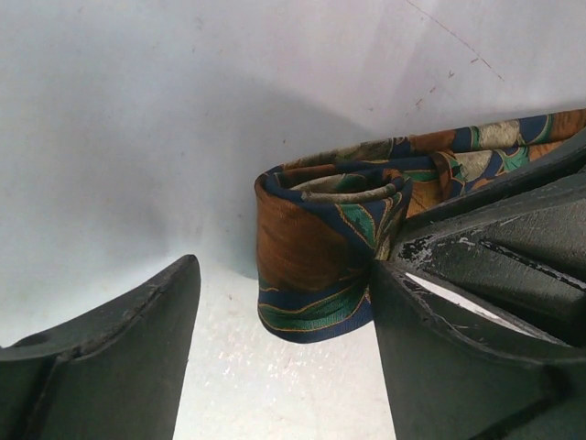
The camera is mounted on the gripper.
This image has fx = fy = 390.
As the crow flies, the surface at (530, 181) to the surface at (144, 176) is 5.8 inches.
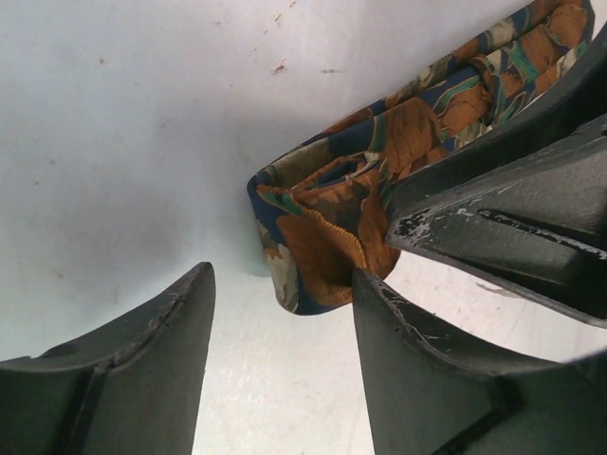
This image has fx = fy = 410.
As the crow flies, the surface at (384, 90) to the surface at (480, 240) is 4.3 inches.
